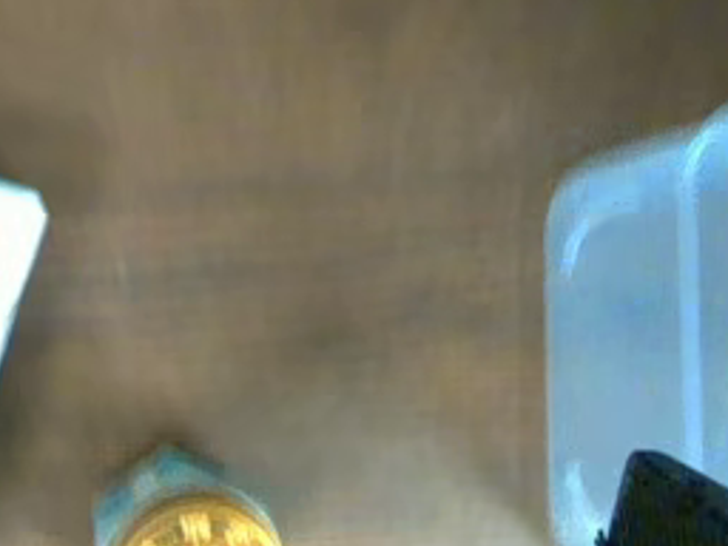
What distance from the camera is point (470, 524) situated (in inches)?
10.47

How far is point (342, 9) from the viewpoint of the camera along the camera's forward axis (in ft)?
0.856

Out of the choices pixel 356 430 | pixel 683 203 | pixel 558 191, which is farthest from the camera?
pixel 558 191

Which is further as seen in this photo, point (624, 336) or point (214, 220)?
point (624, 336)

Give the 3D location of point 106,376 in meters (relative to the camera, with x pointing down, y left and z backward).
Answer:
(0.027, 0.067, -0.236)

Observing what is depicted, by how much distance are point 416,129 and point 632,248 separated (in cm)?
7.2

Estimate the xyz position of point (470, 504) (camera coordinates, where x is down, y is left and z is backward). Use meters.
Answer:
(0.062, -0.027, -0.266)

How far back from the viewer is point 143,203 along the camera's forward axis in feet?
0.790

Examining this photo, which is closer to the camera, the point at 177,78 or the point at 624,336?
the point at 177,78

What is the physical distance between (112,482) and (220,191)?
8.1 cm

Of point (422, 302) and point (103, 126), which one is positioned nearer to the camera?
point (103, 126)

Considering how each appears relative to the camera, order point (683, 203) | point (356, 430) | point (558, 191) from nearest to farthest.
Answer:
1. point (683, 203)
2. point (356, 430)
3. point (558, 191)

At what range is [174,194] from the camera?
243 millimetres

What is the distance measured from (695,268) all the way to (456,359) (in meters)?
0.080

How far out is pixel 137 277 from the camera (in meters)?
0.239

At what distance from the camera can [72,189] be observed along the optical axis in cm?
23.5

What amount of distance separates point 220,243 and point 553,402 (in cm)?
10.3

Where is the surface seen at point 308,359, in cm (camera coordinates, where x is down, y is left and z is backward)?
(2.3, 1.6, -25.3)

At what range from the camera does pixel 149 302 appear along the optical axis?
24.0 cm

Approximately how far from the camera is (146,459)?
0.239 meters

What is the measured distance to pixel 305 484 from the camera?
0.252 meters

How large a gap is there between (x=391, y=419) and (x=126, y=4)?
0.134 meters
